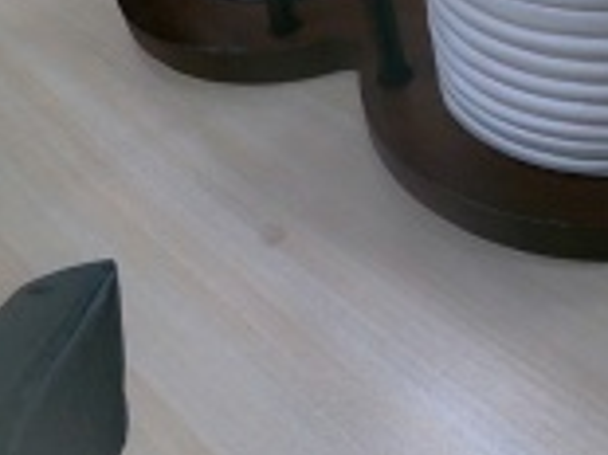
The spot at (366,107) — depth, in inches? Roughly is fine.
8 in
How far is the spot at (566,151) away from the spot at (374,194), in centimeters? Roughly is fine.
5 cm
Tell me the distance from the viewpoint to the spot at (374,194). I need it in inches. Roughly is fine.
8 in
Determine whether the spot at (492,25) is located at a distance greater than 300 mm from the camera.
no
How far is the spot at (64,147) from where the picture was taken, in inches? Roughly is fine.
9 in
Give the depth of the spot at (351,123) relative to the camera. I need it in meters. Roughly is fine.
0.21 m
